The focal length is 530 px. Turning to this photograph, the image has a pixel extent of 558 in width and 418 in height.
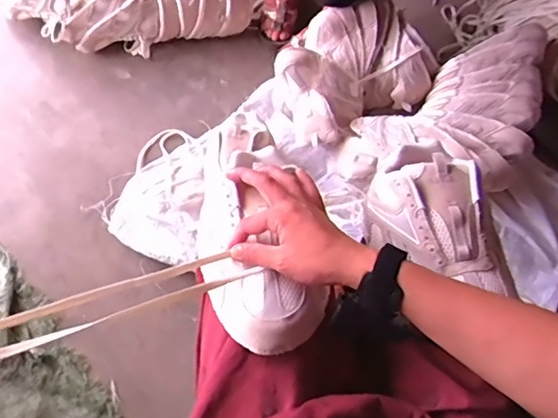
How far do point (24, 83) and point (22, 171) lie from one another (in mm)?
245

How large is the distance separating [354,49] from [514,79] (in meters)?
0.318

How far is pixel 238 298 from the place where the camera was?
1.761ft

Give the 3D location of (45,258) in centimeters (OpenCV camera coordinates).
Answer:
(-47.8, 10.1, 106.6)

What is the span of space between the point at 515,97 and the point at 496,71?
67 millimetres

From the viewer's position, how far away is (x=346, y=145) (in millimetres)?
1043

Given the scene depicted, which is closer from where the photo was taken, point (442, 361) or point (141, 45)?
point (442, 361)

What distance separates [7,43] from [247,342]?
45.85 inches

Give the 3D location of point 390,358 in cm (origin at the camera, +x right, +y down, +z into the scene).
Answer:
(11.1, 14.8, 53.9)

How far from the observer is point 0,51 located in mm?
1284

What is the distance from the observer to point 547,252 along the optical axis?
0.993 metres

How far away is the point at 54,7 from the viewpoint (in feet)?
3.843

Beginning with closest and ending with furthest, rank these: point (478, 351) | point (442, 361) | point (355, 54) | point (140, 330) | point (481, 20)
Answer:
point (478, 351) < point (442, 361) < point (140, 330) < point (355, 54) < point (481, 20)

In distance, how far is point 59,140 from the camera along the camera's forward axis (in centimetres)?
117.4

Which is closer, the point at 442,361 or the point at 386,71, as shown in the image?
the point at 442,361

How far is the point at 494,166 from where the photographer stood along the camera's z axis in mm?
940

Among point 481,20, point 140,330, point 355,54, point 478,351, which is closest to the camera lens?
point 478,351

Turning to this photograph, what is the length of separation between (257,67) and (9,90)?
595mm

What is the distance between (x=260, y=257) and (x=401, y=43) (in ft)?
2.597

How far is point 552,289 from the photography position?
964mm

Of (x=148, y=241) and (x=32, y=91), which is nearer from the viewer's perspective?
(x=148, y=241)

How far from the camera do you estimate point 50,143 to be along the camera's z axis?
46.10 inches

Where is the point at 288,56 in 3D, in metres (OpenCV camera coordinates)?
(0.020, -0.308, 1.050)
